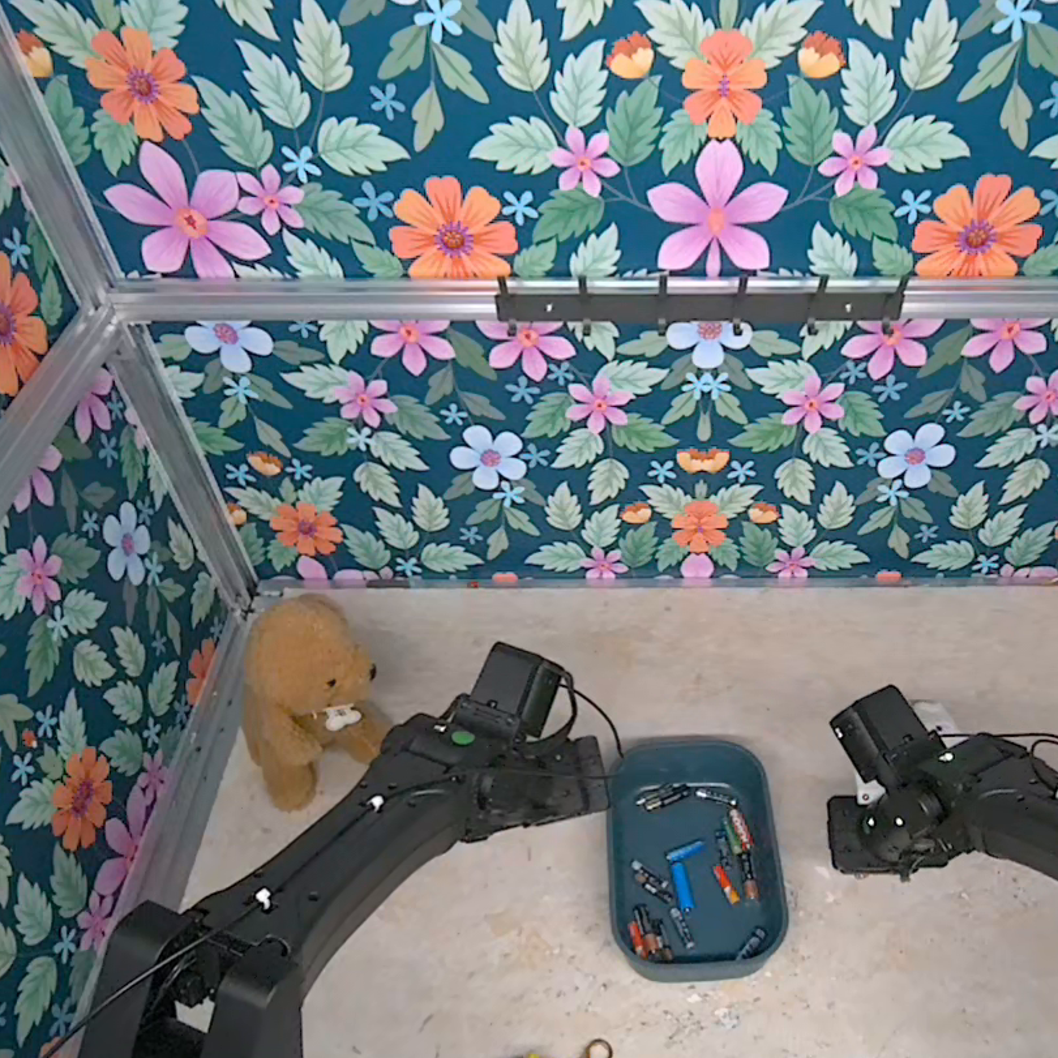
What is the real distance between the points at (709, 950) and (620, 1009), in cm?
10.0
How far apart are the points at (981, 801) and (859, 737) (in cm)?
14.6
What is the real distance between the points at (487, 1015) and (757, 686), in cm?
47.9
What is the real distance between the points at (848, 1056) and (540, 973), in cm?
29.4
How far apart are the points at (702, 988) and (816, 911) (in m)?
0.141
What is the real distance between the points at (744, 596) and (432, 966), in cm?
59.1
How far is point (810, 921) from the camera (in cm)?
94.2
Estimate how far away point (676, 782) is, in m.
1.040
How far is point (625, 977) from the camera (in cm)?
90.6
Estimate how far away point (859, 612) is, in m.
1.208
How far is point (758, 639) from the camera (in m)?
1.186
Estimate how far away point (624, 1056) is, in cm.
86.4
